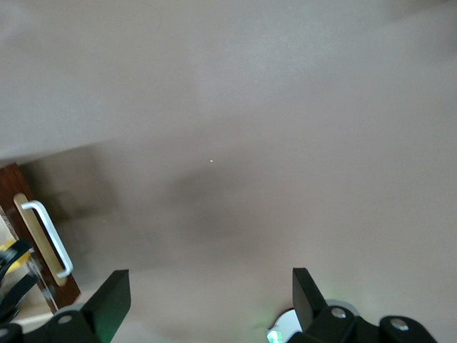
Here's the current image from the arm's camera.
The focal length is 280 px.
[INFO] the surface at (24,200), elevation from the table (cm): 14.3
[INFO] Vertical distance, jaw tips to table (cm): 47.0
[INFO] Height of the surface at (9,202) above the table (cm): 16.9
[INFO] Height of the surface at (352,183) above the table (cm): 0.0
